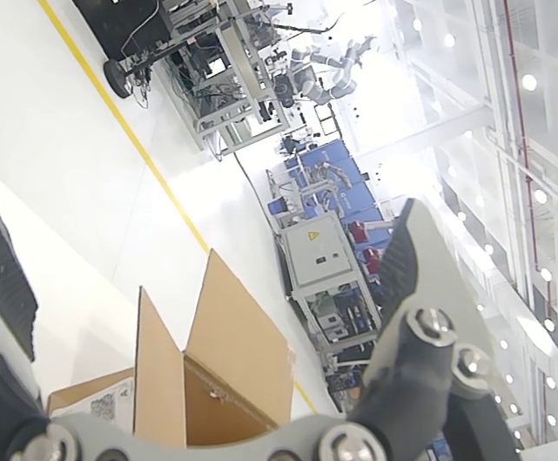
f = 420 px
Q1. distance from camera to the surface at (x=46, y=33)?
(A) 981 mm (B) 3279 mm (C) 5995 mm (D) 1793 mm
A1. (D)

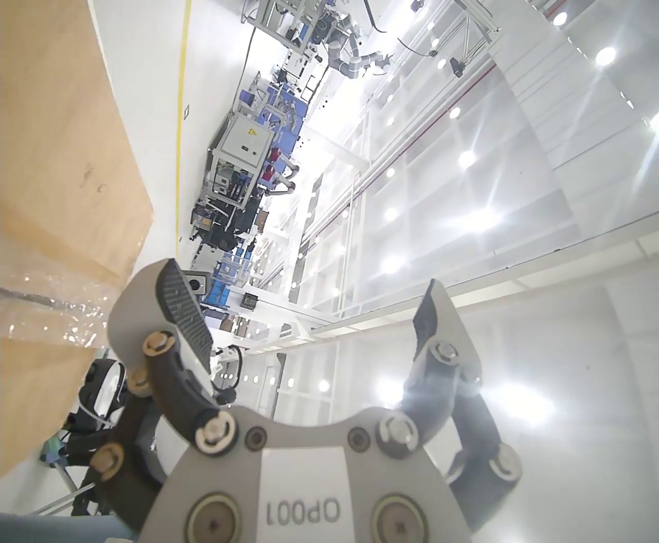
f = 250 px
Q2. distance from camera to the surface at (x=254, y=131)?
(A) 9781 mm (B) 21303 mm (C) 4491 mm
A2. (C)

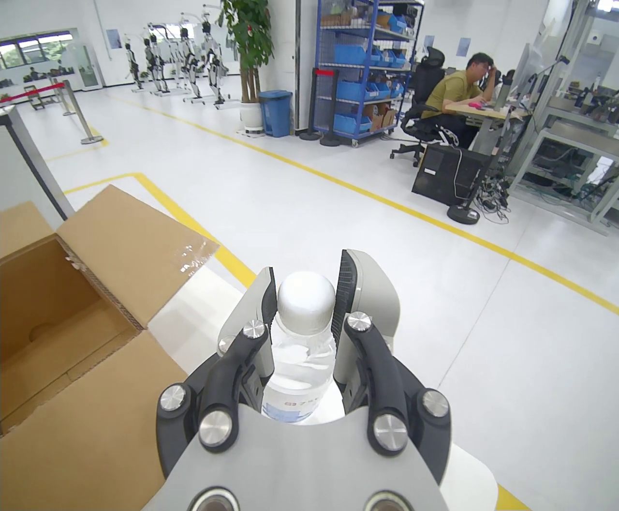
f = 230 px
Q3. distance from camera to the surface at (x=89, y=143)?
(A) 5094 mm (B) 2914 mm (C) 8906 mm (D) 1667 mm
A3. (B)

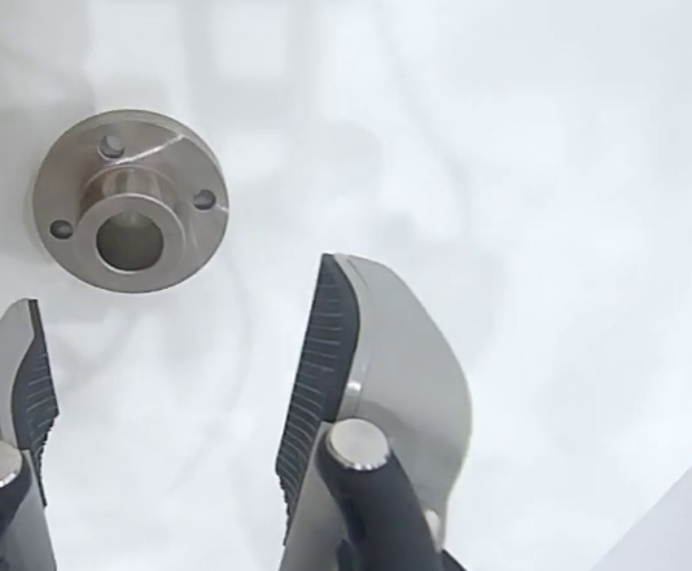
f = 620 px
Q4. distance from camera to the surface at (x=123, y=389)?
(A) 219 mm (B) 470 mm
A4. (A)

